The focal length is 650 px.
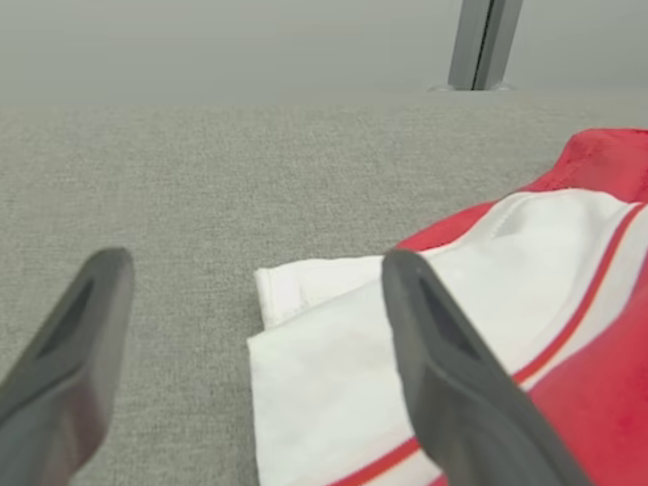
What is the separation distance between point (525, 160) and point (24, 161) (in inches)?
9.91

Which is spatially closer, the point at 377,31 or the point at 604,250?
the point at 604,250

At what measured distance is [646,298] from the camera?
16.3 cm

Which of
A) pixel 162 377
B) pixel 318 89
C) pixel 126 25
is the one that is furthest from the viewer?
pixel 318 89

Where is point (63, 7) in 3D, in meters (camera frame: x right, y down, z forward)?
(-0.258, -0.232, 0.615)

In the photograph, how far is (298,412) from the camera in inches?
6.83

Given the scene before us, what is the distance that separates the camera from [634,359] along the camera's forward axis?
14.8cm

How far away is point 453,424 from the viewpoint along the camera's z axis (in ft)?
0.255

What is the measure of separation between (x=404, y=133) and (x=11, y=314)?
22.1cm

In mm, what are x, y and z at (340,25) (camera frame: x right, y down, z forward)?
(15, -222, 664)

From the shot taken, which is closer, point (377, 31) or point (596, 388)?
point (596, 388)

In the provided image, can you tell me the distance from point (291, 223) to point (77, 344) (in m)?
0.197

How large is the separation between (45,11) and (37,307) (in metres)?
0.493

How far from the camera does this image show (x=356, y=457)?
16.4 cm

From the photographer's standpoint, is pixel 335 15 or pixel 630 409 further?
pixel 335 15

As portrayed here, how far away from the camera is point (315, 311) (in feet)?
0.628

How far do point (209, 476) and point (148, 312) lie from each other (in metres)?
0.070

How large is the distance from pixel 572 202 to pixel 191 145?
0.195 meters

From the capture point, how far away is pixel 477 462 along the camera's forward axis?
7.2cm

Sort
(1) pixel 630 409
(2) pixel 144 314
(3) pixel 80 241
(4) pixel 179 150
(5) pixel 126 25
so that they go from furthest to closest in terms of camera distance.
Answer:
(5) pixel 126 25 → (4) pixel 179 150 → (3) pixel 80 241 → (2) pixel 144 314 → (1) pixel 630 409

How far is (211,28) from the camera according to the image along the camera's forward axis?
0.647 metres

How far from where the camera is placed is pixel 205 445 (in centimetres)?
18.8

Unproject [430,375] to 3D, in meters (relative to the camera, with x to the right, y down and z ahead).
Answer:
(0.013, 0.016, 0.082)
